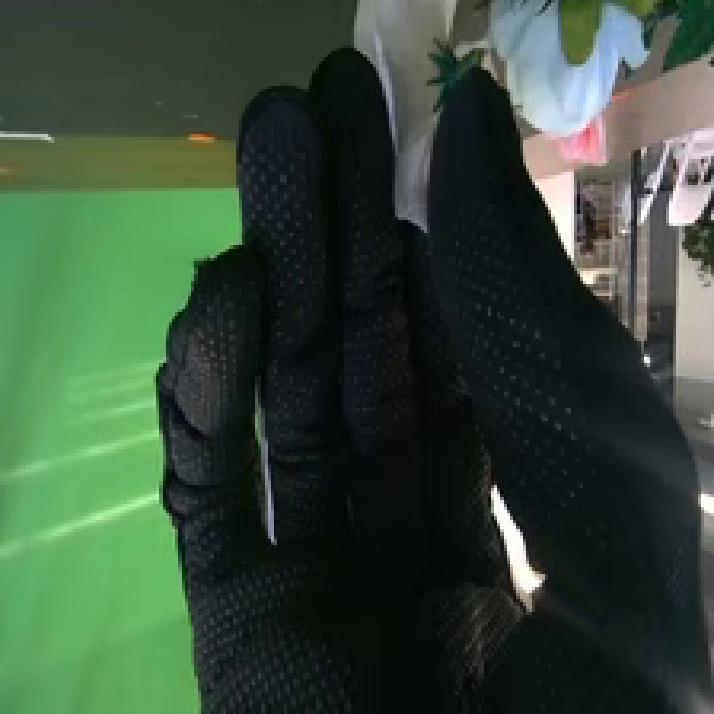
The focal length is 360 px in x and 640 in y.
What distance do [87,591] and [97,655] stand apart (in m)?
0.115

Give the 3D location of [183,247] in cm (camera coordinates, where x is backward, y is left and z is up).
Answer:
(-110.9, 54.8, 18.7)

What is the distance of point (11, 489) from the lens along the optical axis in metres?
0.943

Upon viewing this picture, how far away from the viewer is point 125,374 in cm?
105.2

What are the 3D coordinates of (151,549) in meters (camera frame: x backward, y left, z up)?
(-1.099, 0.642, -0.338)

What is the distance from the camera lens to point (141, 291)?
3.492 feet

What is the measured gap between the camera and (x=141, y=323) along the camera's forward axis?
1.067 meters

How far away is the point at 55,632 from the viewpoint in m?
1.002

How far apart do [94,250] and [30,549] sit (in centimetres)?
48.6

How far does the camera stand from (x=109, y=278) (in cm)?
102.6

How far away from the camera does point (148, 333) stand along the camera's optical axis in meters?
1.075

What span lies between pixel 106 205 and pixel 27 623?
2.218 ft

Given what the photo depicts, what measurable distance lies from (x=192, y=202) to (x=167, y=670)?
839 mm

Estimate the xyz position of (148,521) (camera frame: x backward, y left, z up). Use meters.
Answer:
(-1.093, 0.648, -0.287)

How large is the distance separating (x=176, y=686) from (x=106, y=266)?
30.26 inches

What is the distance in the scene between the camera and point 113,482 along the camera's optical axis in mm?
1047

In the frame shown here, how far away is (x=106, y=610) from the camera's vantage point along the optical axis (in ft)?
3.460

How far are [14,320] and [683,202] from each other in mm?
3764
